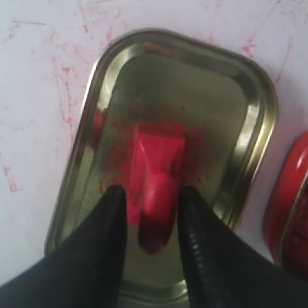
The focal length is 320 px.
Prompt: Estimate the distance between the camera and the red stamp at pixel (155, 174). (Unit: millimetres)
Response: Around 109 millimetres.

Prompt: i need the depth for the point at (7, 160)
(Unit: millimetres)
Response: Around 149 millimetres.

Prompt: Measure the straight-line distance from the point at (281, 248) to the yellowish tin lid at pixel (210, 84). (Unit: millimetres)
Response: Around 79 millimetres.

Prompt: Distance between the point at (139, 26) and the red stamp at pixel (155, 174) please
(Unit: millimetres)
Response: Around 70 millimetres.

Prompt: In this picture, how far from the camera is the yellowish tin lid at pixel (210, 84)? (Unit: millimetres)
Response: Around 145 millimetres.

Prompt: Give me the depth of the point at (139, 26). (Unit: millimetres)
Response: Around 138 millimetres.

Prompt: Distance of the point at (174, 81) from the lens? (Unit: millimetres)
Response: Around 144 millimetres.

